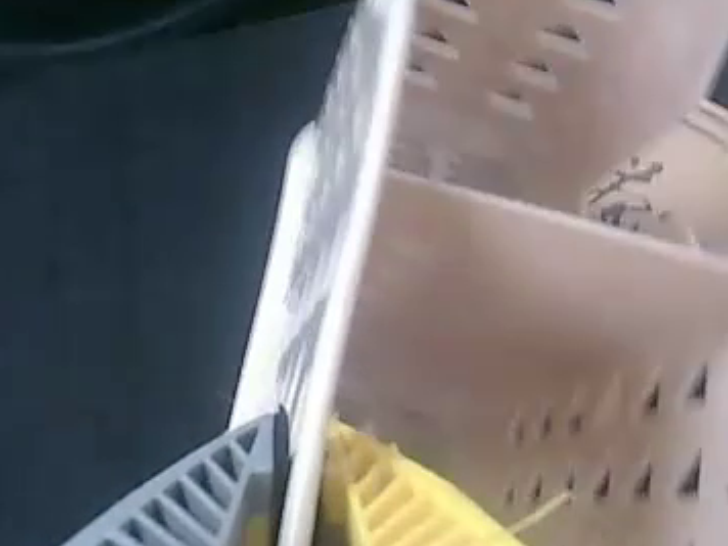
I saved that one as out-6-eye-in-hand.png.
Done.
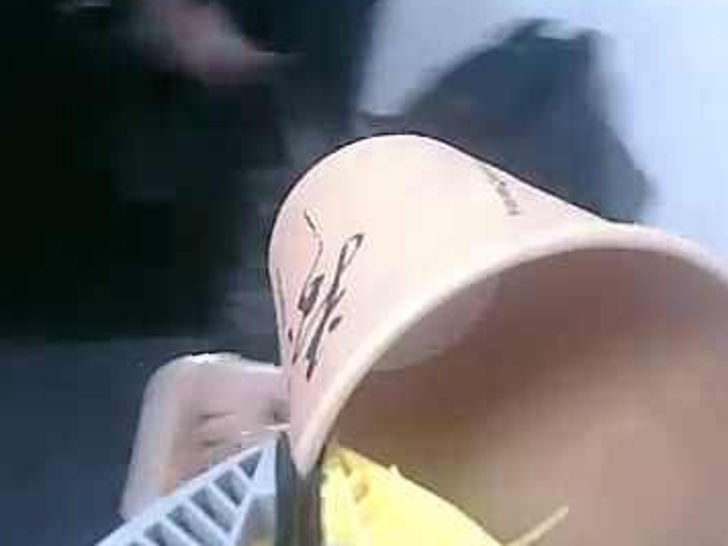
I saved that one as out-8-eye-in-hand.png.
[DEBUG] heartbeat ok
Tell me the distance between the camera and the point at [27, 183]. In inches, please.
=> 26.0
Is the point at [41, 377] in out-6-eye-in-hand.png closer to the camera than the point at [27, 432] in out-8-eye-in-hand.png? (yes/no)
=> yes
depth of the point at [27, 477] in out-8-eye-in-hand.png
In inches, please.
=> 18.7
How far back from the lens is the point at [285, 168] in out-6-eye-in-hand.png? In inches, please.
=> 15.2
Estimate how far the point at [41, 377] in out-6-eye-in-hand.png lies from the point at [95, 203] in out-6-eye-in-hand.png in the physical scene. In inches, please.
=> 3.0
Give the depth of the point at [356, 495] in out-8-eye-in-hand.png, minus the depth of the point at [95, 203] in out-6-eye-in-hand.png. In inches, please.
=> -11.0
